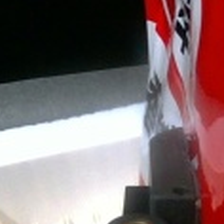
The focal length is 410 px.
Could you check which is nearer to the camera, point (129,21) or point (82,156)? point (82,156)
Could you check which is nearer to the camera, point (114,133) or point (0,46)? point (114,133)
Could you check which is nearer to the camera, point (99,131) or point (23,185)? point (23,185)
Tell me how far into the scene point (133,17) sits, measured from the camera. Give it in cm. 124.6
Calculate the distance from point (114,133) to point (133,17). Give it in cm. 85.1
